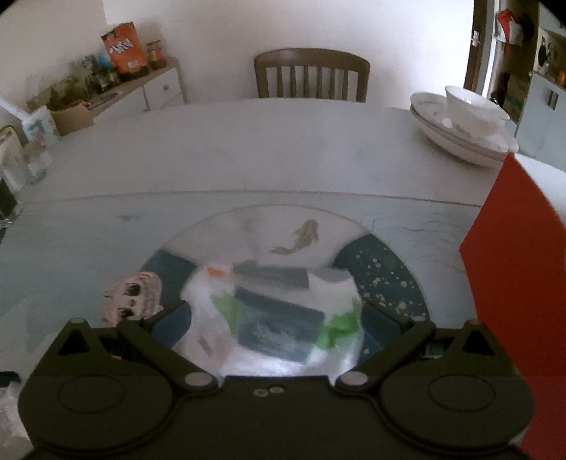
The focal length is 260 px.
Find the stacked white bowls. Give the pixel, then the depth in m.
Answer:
(469,128), 0.289 m

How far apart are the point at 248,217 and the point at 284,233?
40mm

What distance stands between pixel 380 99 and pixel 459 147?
89.0 cm

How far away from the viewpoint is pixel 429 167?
0.979 feet

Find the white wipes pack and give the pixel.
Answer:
[279, 326]

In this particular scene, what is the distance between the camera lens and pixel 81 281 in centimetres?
20.7

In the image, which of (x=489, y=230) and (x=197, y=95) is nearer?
(x=489, y=230)

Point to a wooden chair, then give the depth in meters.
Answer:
[312,58], 0.836 meters

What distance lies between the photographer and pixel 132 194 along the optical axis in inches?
11.51

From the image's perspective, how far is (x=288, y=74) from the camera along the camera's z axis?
3.049 ft

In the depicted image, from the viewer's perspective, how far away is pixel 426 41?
720 millimetres

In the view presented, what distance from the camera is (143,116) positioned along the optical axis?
488mm

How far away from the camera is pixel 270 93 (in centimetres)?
99.6

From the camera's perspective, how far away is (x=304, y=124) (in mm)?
382

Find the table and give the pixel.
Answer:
(265,149)

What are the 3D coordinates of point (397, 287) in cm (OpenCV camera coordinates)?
(9.3, 3.6, 18.9)

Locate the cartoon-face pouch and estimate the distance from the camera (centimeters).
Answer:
(133, 296), 15.5 centimeters

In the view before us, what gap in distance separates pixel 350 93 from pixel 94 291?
1.063m

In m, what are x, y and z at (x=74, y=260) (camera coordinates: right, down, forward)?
(-0.225, 0.021, 0.226)

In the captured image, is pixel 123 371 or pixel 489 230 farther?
pixel 489 230

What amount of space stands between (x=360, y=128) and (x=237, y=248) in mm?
280

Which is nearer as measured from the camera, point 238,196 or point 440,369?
point 440,369
